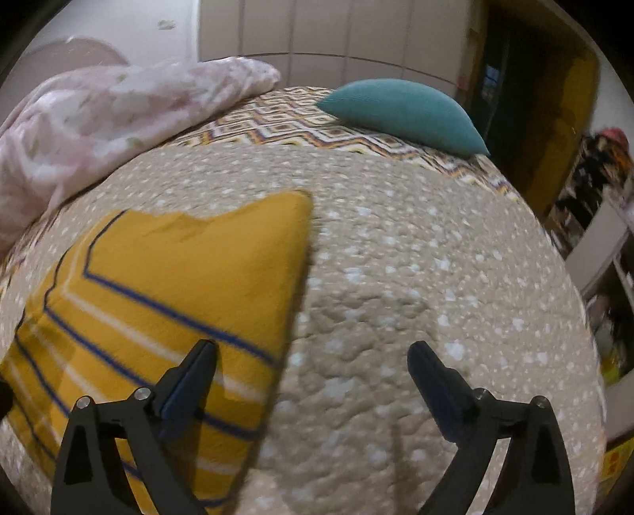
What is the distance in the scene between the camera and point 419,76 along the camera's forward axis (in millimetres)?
1240

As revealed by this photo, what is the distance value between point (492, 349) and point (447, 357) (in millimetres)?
51

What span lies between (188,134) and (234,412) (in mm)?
649

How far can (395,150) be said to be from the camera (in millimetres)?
428

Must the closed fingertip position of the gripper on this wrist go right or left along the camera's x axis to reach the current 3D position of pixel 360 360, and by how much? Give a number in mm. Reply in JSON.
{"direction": "right", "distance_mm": 30}

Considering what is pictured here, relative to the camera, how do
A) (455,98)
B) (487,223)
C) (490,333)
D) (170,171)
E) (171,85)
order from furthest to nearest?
(455,98)
(171,85)
(170,171)
(487,223)
(490,333)

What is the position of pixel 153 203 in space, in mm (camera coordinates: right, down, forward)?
(-216, -93, 269)

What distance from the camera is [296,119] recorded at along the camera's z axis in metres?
0.562

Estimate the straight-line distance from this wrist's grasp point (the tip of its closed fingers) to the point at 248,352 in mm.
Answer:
37

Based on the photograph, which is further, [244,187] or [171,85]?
[171,85]

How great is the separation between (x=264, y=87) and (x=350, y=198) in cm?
96.4

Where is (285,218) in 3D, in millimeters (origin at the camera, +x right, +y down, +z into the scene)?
(-19, -39, 169)

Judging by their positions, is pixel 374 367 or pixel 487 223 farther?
pixel 487 223

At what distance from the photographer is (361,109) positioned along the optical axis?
0.467 metres

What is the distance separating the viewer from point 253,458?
10.5 cm

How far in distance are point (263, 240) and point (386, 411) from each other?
133mm

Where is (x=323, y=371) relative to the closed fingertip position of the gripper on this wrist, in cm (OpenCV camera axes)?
(0.6, 2.6, 1.6)

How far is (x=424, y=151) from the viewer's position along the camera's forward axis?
1.503 feet

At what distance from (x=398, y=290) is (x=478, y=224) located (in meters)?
0.191

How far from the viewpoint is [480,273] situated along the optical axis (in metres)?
0.212

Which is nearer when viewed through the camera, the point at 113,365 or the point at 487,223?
the point at 113,365

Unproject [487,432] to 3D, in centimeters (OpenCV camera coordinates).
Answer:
(5.0, 4.6, 4.5)

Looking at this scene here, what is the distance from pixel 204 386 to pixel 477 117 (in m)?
3.165

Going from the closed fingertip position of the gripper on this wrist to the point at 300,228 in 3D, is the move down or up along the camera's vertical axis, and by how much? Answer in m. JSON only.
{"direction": "up", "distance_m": 0.068}

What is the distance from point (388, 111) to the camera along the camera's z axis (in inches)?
17.68

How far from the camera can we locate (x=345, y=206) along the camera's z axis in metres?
0.267

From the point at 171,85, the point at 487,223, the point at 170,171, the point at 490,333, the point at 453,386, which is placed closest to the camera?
the point at 453,386
